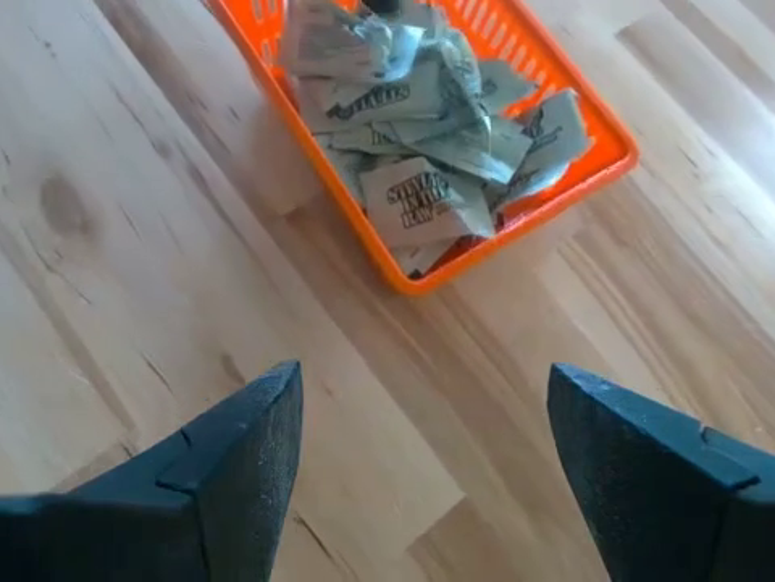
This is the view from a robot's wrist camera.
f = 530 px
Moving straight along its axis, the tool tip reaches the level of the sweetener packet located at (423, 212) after 115 millimetres.
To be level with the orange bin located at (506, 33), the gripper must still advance 155 millimetres.
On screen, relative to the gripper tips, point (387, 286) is higher.
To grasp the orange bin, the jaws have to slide right.
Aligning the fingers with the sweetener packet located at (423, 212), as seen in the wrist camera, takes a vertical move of 11 millimetres up.
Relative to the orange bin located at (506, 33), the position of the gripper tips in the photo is lower.
